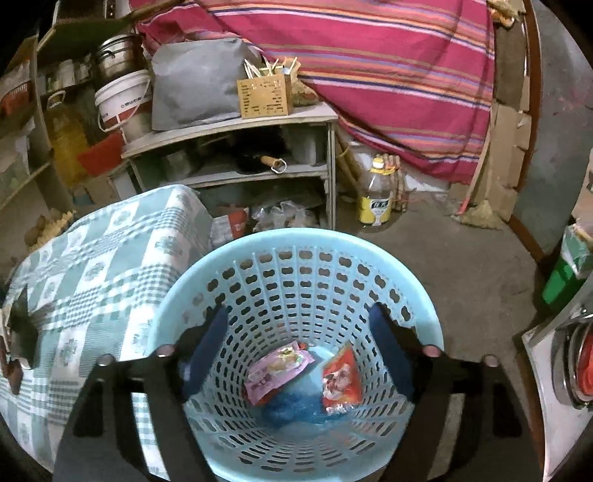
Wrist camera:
> I'm trying to figure out how much farther back the striped red cloth at x=389, y=74 is than the blue scrap at x=292, y=404. Any idea? [centimeters]
44.7 cm
> Let me know the depth of the pink wrapper at x=276, y=370. [centimeters]
31.9 cm
> Depth-wise, how much farther is point x=387, y=142 than the light blue perforated basket at x=296, y=244? [centimeters]
73.1 cm
> Please give distance of the red wrapper at x=342, y=377 from the light blue perforated basket at x=296, y=244. [centimeters]
21.0 cm
> Could you estimate how far the red wrapper at x=342, y=377 is from the camera? [centimeters]
28.9 cm
> How far back from the lens is the wooden box at x=265, y=96? [centimeters]
56.9 cm
